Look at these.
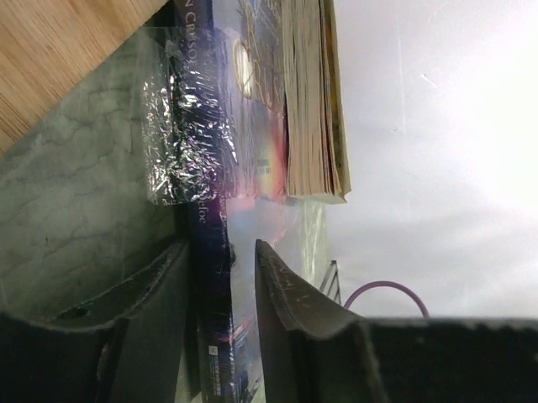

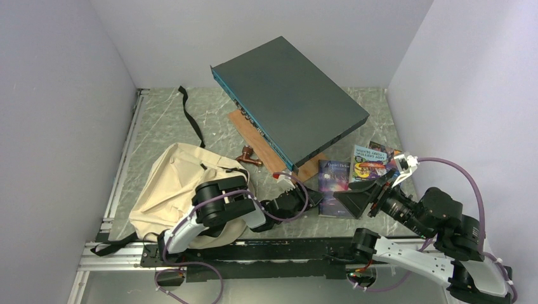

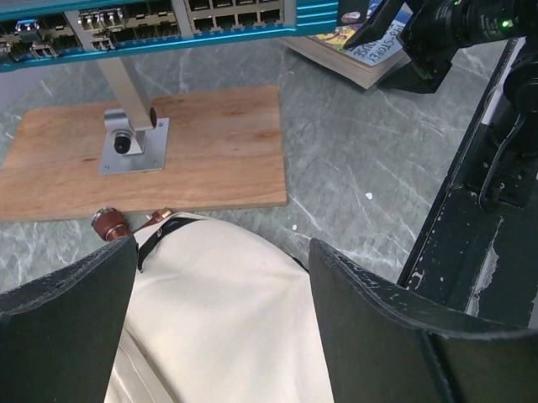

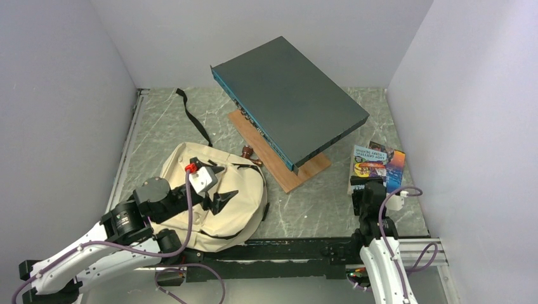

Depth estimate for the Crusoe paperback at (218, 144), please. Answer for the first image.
around 13.0 centimetres
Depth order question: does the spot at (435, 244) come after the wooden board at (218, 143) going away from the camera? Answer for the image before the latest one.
no
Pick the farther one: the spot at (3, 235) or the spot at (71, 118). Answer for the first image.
the spot at (71, 118)
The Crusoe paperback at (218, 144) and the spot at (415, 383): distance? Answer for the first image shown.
around 10.9 centimetres
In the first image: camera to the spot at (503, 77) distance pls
around 42.7 centimetres
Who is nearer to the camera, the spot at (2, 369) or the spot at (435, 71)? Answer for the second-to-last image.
the spot at (2, 369)
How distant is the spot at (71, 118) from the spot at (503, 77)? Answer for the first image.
around 46.8 centimetres
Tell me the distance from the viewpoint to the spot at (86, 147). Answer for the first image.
around 10.9 centimetres
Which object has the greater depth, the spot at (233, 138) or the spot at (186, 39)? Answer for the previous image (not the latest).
the spot at (233, 138)
